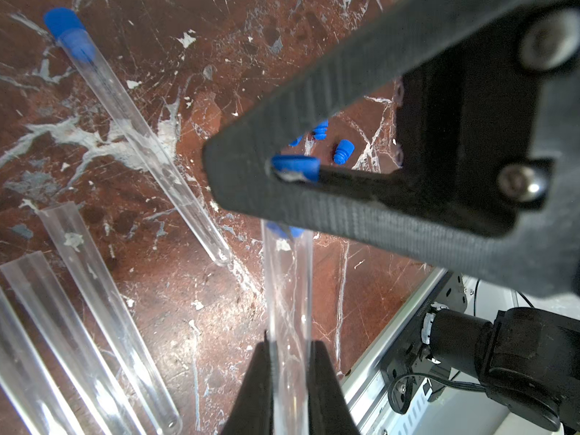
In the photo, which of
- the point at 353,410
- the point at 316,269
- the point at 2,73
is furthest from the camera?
the point at 353,410

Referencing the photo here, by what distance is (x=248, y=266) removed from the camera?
0.642 ft

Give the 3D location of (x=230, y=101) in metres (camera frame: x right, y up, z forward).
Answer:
(-0.046, 0.084, 0.189)

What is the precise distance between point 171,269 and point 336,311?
16.0cm

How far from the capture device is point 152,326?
15.9 centimetres

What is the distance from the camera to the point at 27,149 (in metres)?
0.129

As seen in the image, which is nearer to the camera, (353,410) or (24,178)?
(24,178)

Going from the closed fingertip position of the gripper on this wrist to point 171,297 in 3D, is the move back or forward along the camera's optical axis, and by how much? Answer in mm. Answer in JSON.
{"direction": "forward", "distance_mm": 70}

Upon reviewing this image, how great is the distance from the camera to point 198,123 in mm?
176

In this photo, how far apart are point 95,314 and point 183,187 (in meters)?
0.087

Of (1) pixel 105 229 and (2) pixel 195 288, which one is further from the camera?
(2) pixel 195 288

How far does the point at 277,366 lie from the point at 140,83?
0.174 meters

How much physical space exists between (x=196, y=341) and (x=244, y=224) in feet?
0.279

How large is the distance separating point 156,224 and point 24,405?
105 mm

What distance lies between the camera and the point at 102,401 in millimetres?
144

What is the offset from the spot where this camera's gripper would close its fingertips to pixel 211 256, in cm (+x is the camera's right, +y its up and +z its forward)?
(-5.8, 2.4, 8.4)

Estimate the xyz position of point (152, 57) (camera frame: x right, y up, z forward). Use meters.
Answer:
(-0.090, 0.099, 0.161)

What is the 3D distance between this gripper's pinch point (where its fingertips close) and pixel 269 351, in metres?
0.014

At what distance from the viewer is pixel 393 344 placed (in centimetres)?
29.0

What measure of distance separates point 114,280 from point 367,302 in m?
0.235

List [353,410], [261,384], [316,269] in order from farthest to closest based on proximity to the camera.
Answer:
[353,410] > [316,269] > [261,384]

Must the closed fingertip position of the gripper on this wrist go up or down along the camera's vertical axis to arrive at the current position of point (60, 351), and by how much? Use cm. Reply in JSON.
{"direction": "down", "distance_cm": 1.9}

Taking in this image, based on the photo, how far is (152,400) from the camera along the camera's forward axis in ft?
0.519

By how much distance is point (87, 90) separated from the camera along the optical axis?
14.3 cm

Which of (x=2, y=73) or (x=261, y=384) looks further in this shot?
(x=2, y=73)

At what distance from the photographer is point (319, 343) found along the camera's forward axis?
90 millimetres

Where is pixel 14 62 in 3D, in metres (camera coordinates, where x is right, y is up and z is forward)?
(-0.142, 0.075, 0.127)
